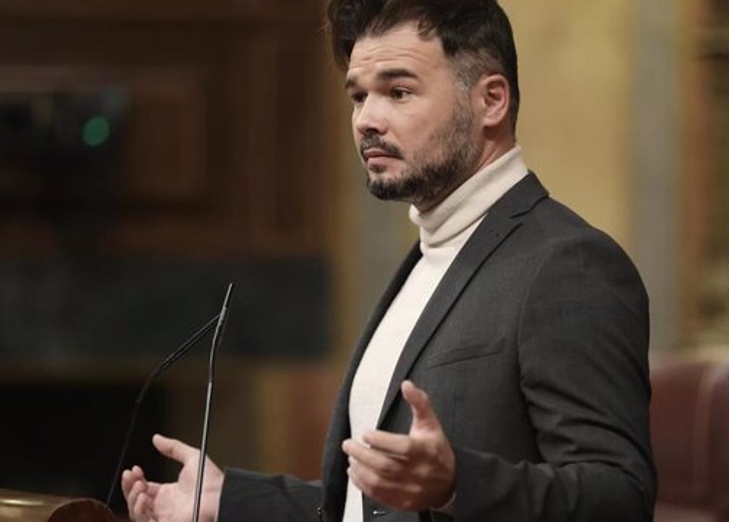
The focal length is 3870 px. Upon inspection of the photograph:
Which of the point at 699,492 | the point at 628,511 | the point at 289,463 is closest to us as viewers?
the point at 628,511

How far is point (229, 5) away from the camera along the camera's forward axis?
1094 cm

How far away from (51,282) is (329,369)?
32.3 inches

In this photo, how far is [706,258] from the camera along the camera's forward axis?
964cm

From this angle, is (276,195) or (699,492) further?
(276,195)

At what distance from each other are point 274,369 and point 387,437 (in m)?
7.65

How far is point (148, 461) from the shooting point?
35.1 ft

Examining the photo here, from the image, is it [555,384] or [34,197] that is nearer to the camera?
[555,384]

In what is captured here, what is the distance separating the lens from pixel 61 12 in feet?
35.4

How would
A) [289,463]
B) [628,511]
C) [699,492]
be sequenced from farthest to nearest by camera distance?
[289,463]
[699,492]
[628,511]

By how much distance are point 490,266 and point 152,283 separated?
7.06 meters

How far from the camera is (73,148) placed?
10.6 meters

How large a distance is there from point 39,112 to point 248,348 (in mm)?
897

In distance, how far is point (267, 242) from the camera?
11.0 metres

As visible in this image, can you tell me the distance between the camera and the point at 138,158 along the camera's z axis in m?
10.8

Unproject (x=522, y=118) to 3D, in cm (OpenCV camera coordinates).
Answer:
(44, -40, 1074)

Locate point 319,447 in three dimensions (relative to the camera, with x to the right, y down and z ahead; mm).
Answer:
(-113, 469, 9731)

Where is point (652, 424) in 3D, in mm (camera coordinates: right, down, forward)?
(535, 302, 7161)

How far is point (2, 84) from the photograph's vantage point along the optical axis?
35.0 ft

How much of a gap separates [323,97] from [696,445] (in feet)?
13.7

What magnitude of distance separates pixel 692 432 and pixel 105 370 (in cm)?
401

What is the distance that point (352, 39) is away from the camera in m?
4.08

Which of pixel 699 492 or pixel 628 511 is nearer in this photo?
pixel 628 511
